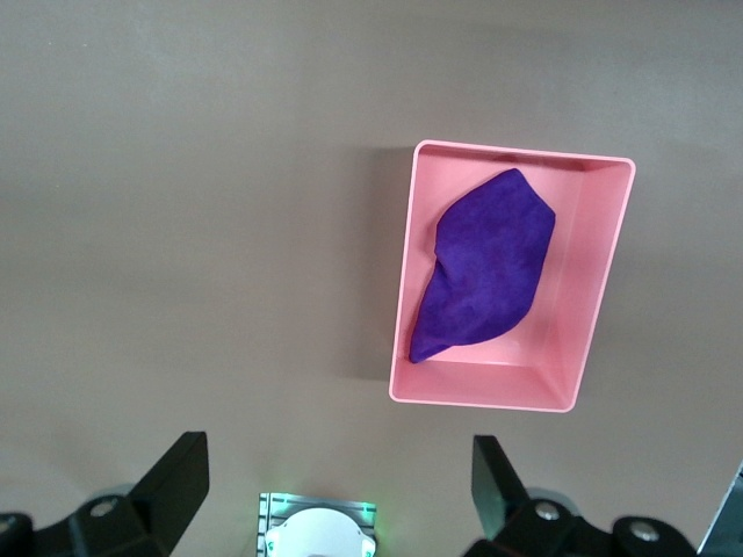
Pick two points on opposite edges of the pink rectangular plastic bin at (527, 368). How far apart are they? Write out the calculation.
Actual size ≈ 25.1 cm
Opposite edges: (401, 269), (602, 289)
Size in pixels = √((602 − 401)² + (289 − 269)²) = 202 px
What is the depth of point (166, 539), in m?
0.120
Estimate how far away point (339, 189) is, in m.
0.586
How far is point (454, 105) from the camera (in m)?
0.553
